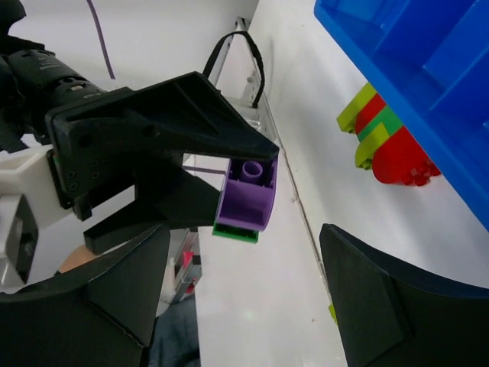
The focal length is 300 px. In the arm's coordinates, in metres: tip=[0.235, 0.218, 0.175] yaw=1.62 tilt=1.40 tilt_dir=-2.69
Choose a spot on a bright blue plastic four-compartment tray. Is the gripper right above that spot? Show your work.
Bright blue plastic four-compartment tray: pixel (420, 50)
Spot straight below the gripper: (473, 243)
Gap right in the picture: about 0.005 m (measured in the arm's xy plane; from this camera angle, the point appears left of the landing spot)
Gap up in the picture: about 0.162 m
Picture right, in the arm's axes = (cos(yaw), sin(yaw)) = (cos(1.62), sin(1.62)) = (-0.049, 0.999)
Picture up, in the arm's axes = (-sin(yaw), cos(yaw)) = (-0.999, -0.049)
Move = gap right * picture right + gap up * picture up = 0.005 * (-0.049, 0.999) + 0.162 * (-0.999, -0.049) = (-0.162, -0.003) m
Target = tip + move = (0.235, 0.218) + (-0.162, -0.003) = (0.073, 0.215) m
Distance to move = sqrt((-0.162)^2 + (-0.003)^2) = 0.162 m
Lined up (within 0.02 m)? 0.162 >= 0.02, so no
